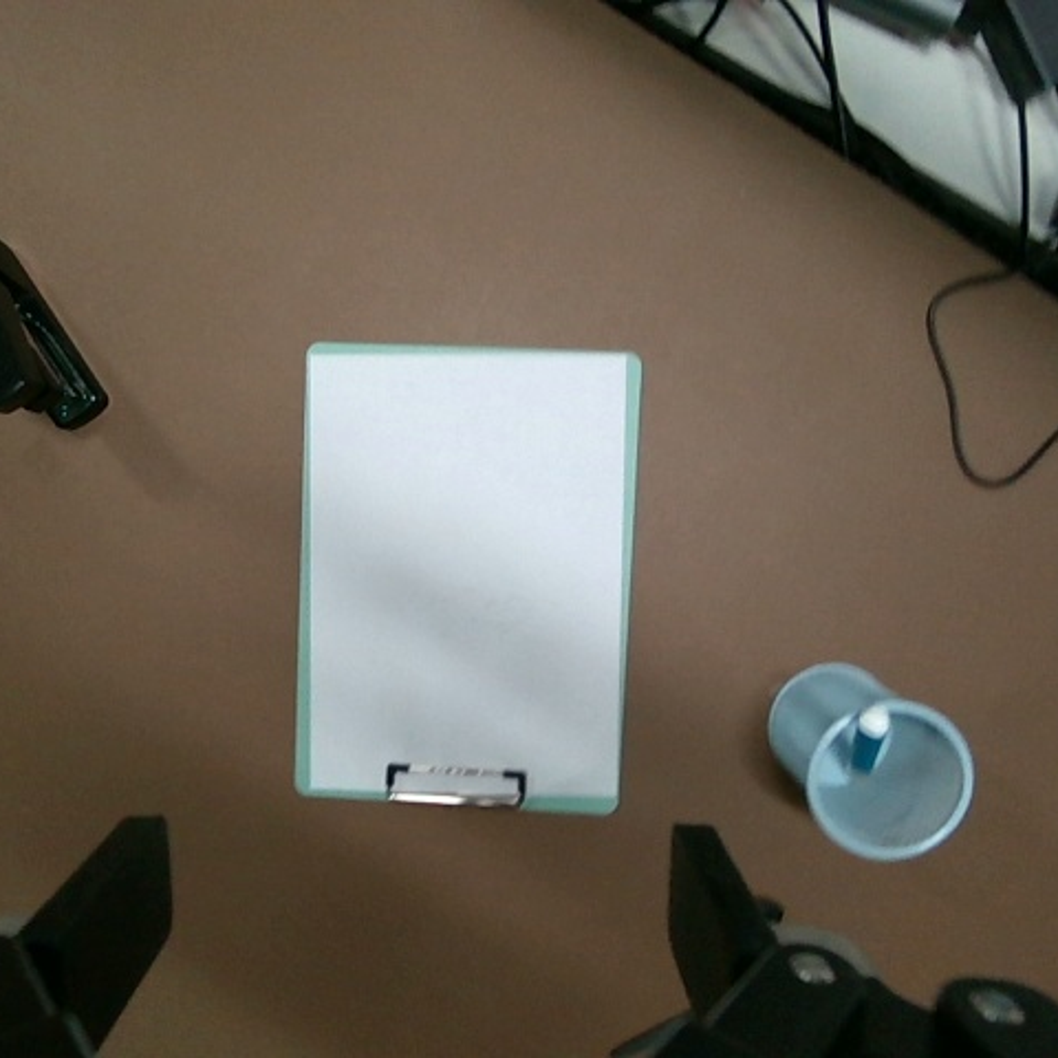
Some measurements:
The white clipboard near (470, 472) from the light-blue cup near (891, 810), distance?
Around 333 millimetres.
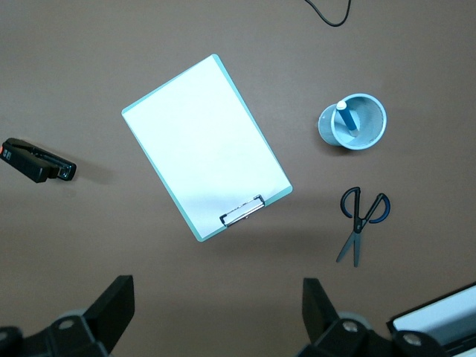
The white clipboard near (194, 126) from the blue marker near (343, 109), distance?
Around 277 millimetres.
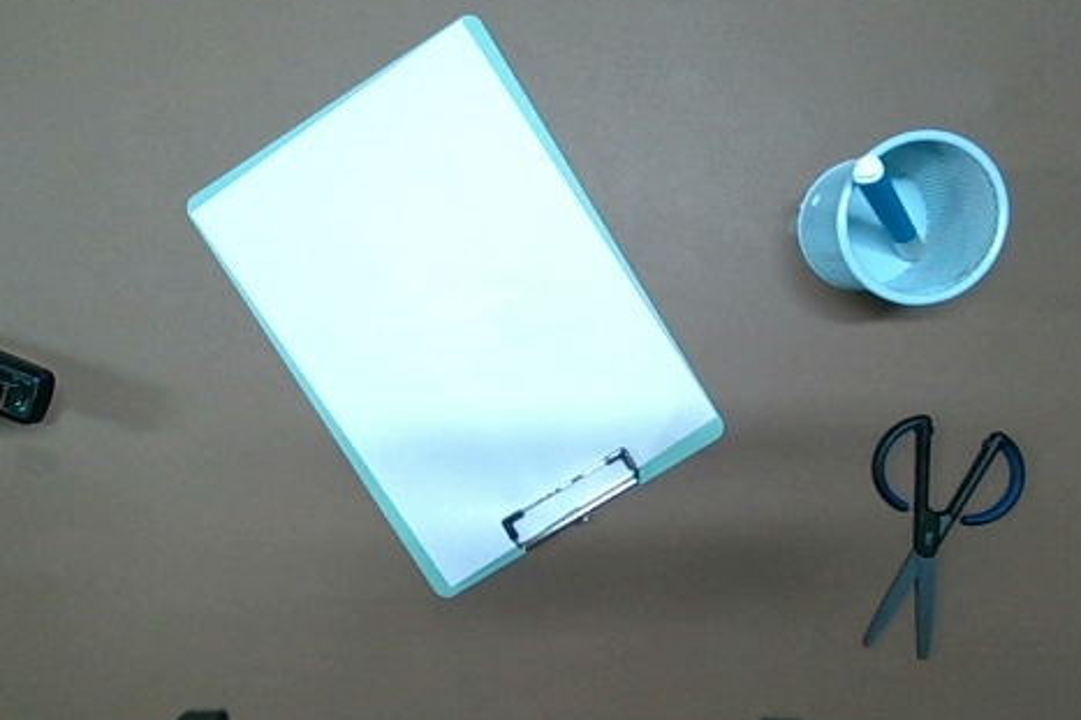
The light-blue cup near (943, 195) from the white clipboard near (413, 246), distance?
Around 322 millimetres.
